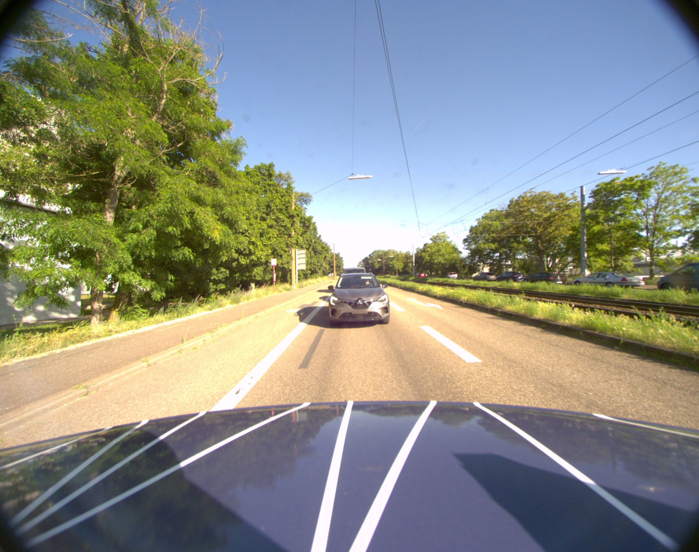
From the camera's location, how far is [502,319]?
26.3 ft

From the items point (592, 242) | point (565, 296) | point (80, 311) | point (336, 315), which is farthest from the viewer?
point (592, 242)

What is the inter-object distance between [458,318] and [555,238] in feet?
122

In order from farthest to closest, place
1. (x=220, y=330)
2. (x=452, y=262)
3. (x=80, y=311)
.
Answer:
(x=452, y=262), (x=80, y=311), (x=220, y=330)

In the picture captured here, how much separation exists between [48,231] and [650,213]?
44507 millimetres

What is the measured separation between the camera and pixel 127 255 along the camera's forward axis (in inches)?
301

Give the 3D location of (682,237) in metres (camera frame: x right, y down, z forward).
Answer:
(29.97, -3.75, 22.15)

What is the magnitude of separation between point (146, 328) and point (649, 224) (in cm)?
4213

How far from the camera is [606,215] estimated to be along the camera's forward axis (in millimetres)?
24040

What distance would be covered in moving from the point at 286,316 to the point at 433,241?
68.0 metres

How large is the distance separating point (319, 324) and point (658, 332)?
781 cm

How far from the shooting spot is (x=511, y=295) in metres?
16.0

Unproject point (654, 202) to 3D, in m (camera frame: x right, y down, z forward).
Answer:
(30.72, -7.77, 24.88)

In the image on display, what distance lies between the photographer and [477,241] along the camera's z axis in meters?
46.2

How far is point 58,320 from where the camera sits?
1792cm

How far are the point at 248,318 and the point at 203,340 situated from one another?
3278 millimetres

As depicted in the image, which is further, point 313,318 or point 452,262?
point 452,262

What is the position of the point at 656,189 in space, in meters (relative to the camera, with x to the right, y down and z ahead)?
(32.61, -9.52, 26.17)

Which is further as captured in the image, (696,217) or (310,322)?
(696,217)

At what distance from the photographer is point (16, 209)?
8878 mm

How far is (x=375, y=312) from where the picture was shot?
6.68 metres

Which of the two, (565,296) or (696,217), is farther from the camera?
(696,217)

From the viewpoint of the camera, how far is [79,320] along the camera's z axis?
696 inches
